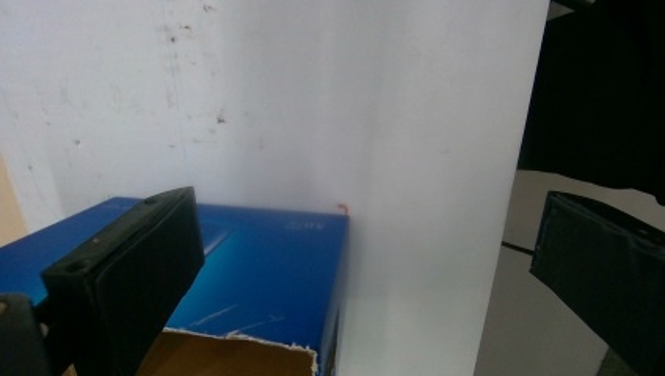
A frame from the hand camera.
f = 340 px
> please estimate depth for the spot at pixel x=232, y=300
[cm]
Looks like 20.2 cm.
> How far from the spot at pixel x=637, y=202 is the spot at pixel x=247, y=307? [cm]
Straight line: 114.7 cm.
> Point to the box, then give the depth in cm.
x=268, y=267, 23.7 cm
